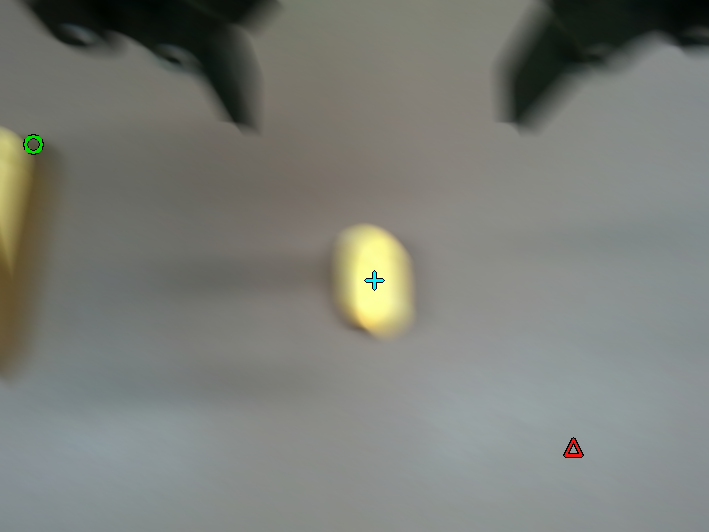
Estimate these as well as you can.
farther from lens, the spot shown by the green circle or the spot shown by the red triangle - The spot shown by the green circle.
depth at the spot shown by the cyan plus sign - 35.8 cm.
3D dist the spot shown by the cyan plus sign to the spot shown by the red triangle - 22.3 cm.
